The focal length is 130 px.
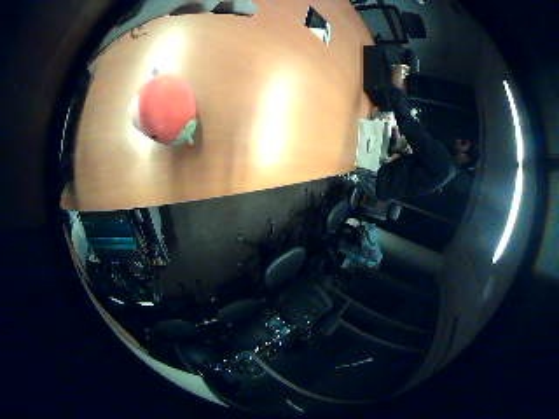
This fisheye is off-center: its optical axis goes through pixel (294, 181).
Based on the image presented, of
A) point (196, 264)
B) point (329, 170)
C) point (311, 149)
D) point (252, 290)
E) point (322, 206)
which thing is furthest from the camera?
point (322, 206)

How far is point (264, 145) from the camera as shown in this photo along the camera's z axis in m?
0.361

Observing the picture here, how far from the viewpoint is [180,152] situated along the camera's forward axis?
0.707ft

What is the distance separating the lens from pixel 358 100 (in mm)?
708

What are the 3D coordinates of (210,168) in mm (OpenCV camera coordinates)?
(-198, -21, 273)

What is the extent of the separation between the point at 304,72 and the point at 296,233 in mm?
2020

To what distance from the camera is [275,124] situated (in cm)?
36.3

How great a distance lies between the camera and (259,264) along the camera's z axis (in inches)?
60.17

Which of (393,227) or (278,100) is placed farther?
(393,227)

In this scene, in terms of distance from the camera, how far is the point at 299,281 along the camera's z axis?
1415mm

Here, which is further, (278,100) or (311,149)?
(311,149)

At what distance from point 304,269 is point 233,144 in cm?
194.8

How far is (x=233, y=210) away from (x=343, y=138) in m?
1.098

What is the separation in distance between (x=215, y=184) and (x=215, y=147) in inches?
3.54

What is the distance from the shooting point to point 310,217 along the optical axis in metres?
2.138

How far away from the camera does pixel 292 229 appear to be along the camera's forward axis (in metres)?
1.881

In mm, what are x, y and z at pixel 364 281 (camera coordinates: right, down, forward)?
(1429, 2153, 1998)

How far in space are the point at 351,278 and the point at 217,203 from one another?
258.5cm

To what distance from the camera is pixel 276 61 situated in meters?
0.295

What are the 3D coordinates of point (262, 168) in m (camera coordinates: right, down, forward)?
(-0.094, -0.027, 0.378)

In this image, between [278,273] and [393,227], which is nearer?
[278,273]

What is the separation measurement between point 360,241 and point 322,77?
1707mm

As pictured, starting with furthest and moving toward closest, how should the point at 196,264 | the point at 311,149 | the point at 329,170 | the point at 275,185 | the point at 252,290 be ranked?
the point at 252,290 → the point at 196,264 → the point at 329,170 → the point at 311,149 → the point at 275,185
